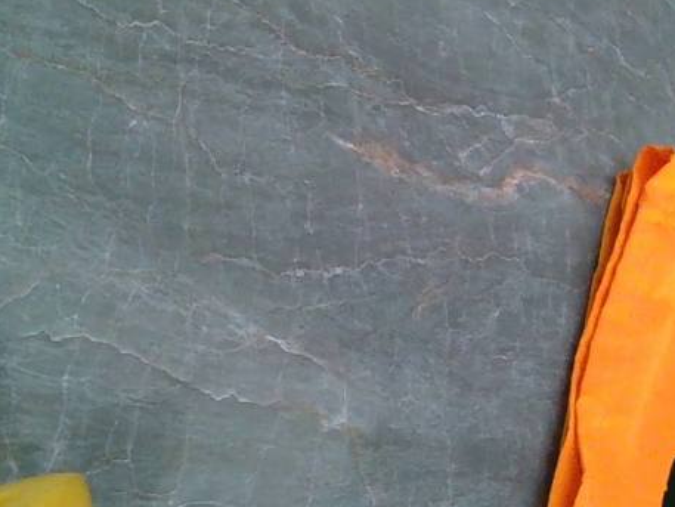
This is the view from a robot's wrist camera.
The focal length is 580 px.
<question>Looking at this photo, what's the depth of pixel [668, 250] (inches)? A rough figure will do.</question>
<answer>12 inches</answer>
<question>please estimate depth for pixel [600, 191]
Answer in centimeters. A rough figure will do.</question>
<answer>31 centimeters</answer>
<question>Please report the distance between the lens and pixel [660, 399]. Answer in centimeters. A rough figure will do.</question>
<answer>30 centimeters</answer>
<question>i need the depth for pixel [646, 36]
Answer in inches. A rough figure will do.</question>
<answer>14 inches</answer>
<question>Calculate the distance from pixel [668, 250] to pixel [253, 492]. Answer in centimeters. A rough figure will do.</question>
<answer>26 centimeters</answer>
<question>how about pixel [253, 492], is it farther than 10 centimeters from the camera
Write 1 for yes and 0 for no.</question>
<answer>1</answer>
